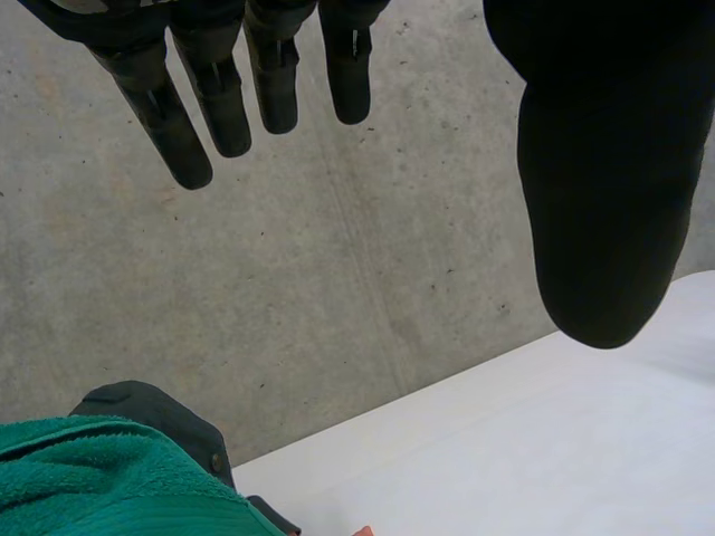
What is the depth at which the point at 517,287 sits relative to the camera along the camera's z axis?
2.501 feet

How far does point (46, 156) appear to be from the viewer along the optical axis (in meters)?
0.586

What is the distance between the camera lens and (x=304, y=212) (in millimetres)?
671

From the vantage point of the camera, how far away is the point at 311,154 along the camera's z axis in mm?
673

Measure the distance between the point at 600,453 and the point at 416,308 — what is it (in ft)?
1.164

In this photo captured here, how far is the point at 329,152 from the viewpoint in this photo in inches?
26.76

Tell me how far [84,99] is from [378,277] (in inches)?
19.16

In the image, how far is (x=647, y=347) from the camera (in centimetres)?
59.4

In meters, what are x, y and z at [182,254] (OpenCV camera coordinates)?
(-0.253, -0.025, 0.629)

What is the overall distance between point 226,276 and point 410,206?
0.309 meters

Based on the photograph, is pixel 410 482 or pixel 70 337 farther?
pixel 70 337

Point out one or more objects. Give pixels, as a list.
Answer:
- dark cloth [156, 407]

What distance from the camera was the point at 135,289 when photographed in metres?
0.615

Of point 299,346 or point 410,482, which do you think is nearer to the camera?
point 410,482

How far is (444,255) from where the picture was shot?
2.390ft

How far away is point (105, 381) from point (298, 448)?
288 millimetres

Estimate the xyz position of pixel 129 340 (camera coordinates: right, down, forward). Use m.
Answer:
(-0.323, 0.096, 0.614)
